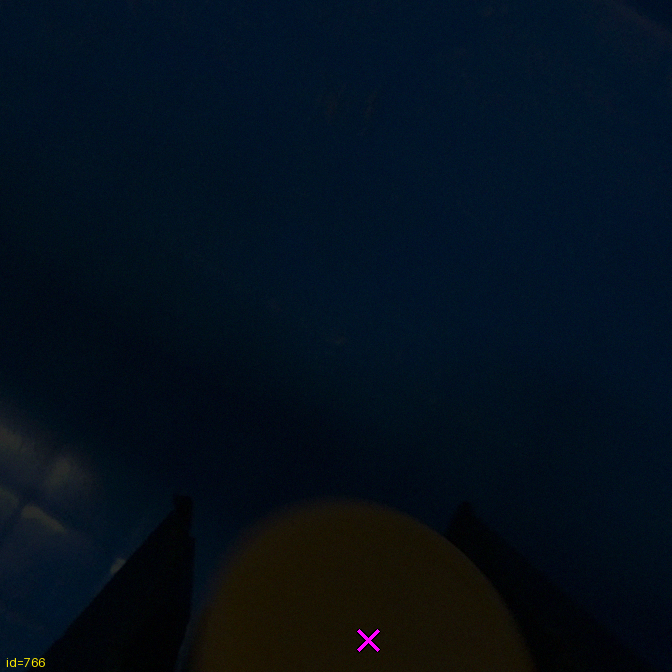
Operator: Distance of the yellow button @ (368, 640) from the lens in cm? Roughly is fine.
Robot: about 7 cm
